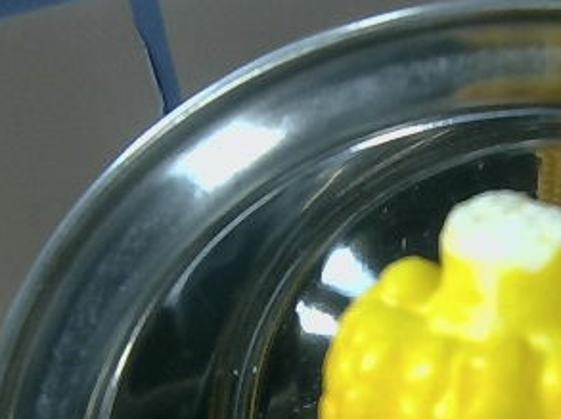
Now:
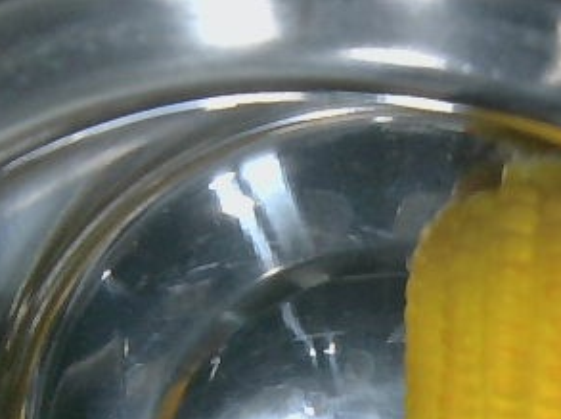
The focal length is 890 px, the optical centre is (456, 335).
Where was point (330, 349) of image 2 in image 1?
hidden
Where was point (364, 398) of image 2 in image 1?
out of view
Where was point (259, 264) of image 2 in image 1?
hidden
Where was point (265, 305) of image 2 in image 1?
hidden
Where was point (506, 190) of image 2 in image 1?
moved
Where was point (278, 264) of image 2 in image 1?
hidden
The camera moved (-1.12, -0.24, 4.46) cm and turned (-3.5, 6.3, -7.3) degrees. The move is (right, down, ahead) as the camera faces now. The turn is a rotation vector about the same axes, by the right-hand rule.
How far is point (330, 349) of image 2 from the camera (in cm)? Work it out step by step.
In image 1: hidden, so can't triangulate
Depth ~ 20.8 cm
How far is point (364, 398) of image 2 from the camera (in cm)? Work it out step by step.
In image 1: out of view, so can't triangulate
Depth ~ 20.9 cm
